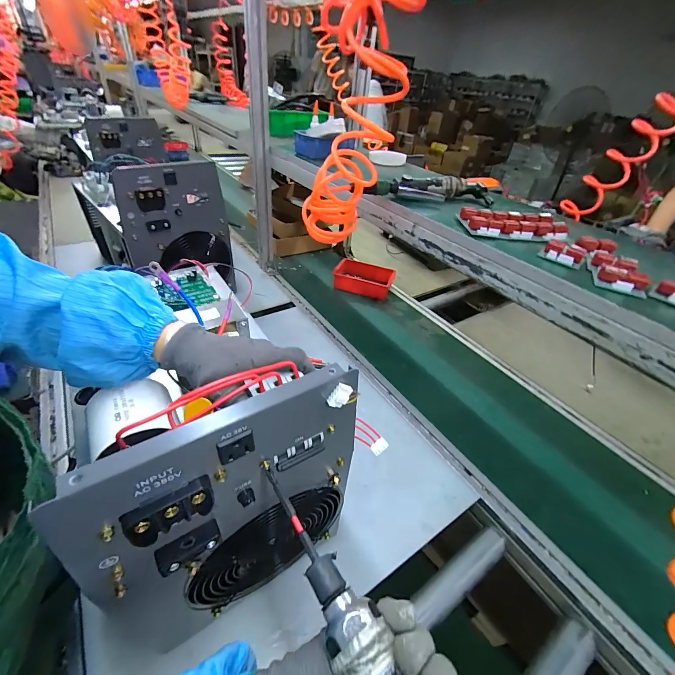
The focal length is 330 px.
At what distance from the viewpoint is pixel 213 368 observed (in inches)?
12.12

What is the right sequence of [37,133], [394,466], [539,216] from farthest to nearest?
[37,133] → [394,466] → [539,216]

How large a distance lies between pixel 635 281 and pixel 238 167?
209.1cm

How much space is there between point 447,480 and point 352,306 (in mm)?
574

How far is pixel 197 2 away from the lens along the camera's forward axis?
1460 mm

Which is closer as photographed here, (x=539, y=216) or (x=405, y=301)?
(x=539, y=216)

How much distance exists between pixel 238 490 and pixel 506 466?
578 mm

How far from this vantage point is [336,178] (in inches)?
21.96

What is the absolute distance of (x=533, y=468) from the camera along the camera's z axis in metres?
0.66

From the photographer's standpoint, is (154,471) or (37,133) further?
(37,133)

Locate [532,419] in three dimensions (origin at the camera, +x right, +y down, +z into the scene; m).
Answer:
(0.443, 0.185, 0.748)

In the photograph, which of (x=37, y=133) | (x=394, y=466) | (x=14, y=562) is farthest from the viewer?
(x=37, y=133)

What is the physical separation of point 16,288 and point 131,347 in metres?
0.09

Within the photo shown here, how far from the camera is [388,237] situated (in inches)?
56.38

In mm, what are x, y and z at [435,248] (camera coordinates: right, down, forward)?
(171, -156, 575)

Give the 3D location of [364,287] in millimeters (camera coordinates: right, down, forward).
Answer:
(86, -163, 1066)

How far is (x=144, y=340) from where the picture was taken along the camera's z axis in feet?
1.00

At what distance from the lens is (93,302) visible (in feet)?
0.93

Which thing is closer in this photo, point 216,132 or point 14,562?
point 14,562

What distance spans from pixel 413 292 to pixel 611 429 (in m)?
0.68

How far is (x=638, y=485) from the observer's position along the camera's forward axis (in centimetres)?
64.7

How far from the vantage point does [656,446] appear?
0.71 m

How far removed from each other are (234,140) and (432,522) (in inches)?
47.93
